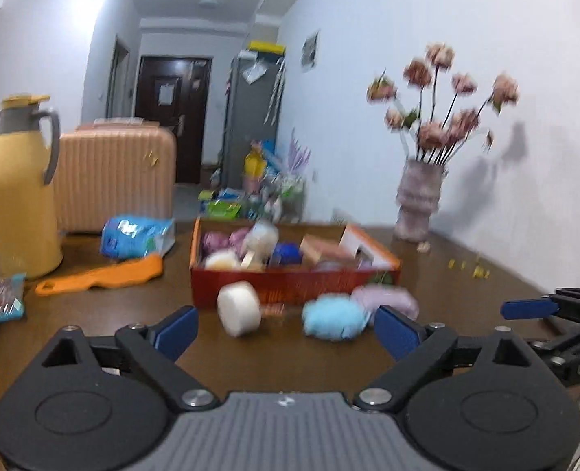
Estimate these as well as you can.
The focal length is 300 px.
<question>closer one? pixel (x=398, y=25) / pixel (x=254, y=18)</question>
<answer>pixel (x=398, y=25)</answer>
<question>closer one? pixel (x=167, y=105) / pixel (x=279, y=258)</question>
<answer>pixel (x=279, y=258)</answer>
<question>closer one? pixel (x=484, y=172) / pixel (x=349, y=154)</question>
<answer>pixel (x=484, y=172)</answer>
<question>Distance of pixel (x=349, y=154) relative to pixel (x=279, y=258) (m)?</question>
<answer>1.3 m</answer>
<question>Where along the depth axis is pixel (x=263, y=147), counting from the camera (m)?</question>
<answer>2.9 m</answer>
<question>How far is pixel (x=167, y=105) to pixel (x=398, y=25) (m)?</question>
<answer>4.0 m</answer>
